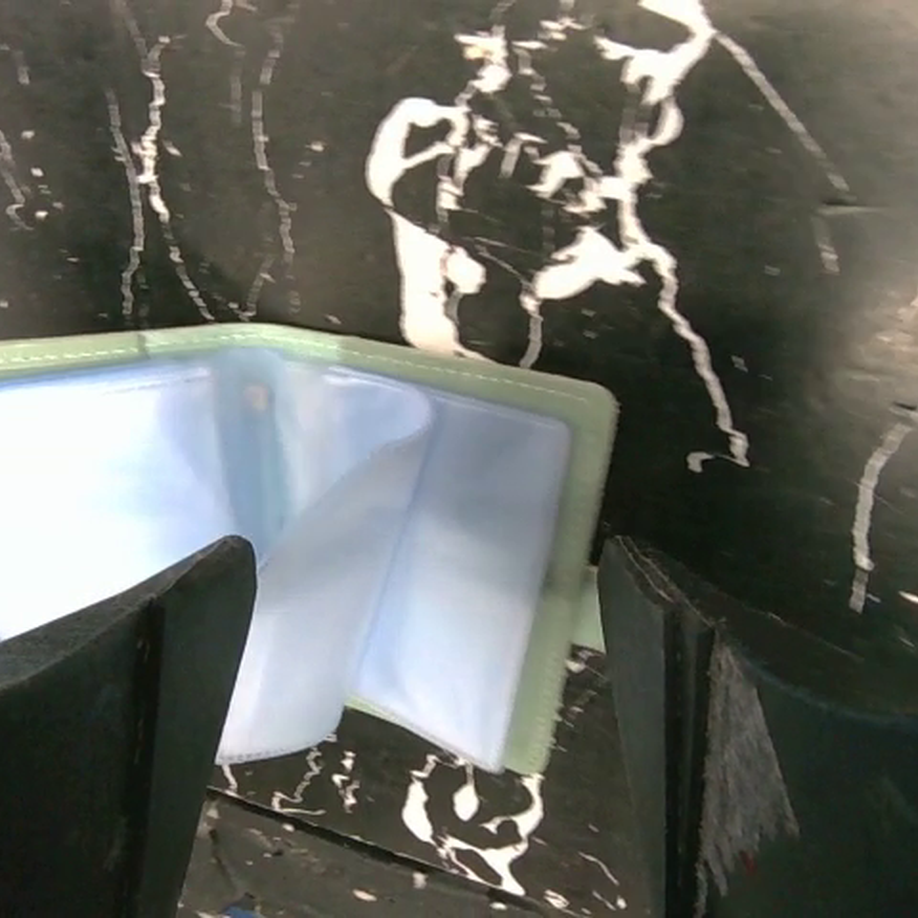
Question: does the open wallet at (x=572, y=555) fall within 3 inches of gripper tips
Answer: Yes.

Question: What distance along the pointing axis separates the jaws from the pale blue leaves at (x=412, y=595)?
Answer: Close to 0.8 centimetres.

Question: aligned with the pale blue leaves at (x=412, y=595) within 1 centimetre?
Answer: No.

